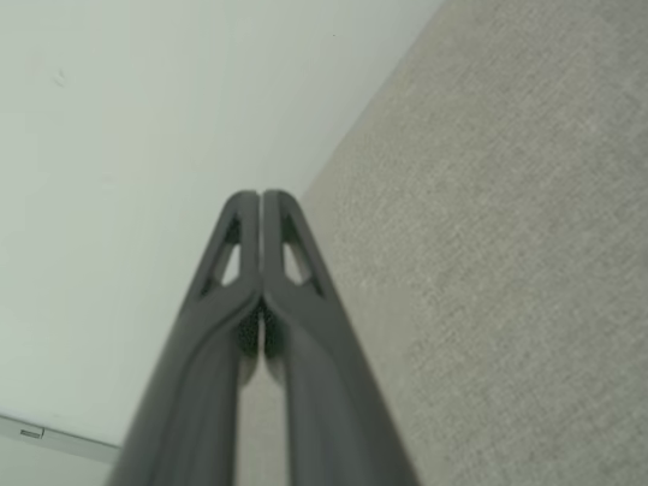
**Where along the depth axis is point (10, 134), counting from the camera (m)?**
0.639 m

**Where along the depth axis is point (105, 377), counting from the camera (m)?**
0.914 m

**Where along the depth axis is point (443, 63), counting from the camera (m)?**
0.341 m

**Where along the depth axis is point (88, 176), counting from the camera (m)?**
0.683 m

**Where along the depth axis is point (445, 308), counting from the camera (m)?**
0.261 m

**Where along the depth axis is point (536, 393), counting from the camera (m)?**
0.209 m

